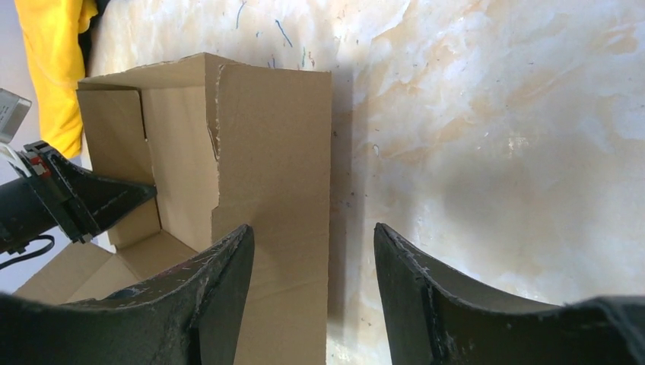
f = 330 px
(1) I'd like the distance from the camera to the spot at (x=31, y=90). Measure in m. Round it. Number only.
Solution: 0.71
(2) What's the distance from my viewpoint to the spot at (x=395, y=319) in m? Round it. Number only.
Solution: 0.11
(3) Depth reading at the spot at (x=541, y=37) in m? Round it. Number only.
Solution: 0.12
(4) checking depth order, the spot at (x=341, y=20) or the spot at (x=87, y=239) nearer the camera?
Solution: spot at (x=341, y=20)
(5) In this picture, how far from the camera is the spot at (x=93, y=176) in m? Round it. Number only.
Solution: 0.34
